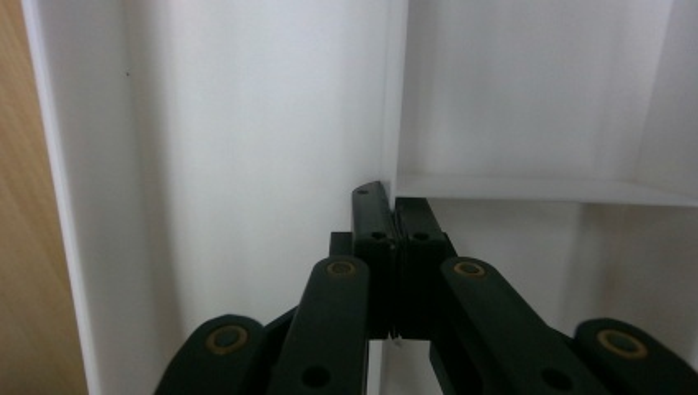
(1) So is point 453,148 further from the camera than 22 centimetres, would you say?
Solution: no
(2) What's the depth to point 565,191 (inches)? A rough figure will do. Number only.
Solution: 6
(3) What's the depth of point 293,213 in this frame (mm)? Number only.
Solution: 168
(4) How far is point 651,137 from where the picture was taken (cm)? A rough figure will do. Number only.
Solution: 15
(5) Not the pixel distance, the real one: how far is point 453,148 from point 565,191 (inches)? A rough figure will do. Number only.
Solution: 2
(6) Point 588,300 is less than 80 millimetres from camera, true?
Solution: no
